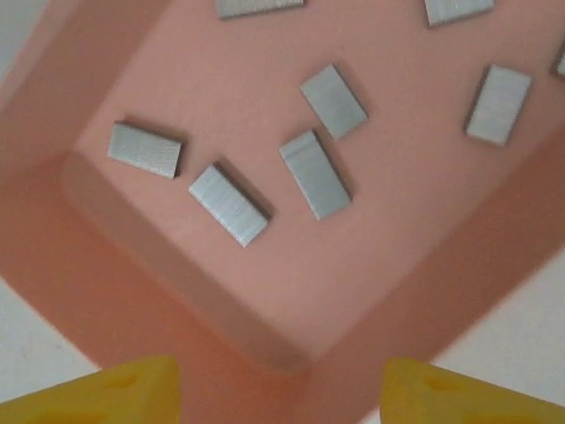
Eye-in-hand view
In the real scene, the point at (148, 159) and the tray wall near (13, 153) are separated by 4 cm, point to point.
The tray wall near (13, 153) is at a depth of 15 cm.
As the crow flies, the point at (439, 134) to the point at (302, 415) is 10 cm.
